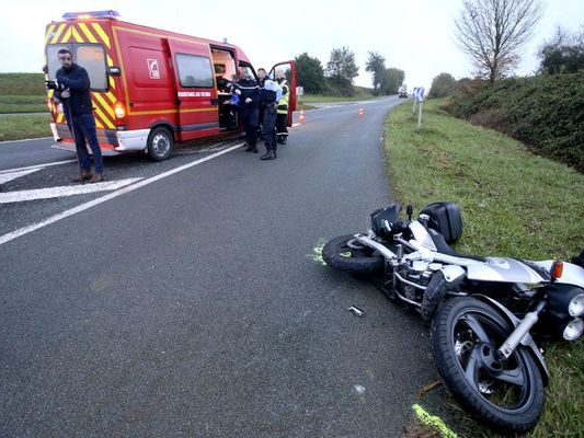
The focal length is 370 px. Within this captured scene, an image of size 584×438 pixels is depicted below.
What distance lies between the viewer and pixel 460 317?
2.08 metres

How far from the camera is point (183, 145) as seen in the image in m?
9.63

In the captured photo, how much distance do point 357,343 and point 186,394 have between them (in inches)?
43.9

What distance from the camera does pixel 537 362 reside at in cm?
203

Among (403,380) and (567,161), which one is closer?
(403,380)

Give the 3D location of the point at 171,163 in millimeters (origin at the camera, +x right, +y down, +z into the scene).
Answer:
(-2377, -1094, 7443)

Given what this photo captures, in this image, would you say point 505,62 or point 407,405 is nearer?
point 407,405

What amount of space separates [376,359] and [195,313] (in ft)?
4.32

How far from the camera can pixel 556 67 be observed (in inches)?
808

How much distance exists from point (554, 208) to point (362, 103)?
154ft

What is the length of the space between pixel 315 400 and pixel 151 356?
41.0 inches

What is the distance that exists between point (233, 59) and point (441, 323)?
9.14m

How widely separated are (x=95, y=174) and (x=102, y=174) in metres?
0.27

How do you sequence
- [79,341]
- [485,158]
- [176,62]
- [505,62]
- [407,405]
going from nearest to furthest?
[407,405], [79,341], [176,62], [485,158], [505,62]

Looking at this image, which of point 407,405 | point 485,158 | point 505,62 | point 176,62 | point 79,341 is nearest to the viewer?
point 407,405

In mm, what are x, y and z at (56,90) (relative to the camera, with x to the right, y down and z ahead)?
(-3536, -1935, 5703)

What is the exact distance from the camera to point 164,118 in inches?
296

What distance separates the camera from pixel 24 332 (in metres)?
2.51

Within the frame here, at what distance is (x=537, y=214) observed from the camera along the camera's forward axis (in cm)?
493

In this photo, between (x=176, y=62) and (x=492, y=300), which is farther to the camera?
(x=176, y=62)

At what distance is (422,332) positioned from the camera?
103 inches

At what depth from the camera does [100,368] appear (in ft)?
7.30

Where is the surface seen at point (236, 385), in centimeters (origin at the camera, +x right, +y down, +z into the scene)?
(-31, 94, 212)
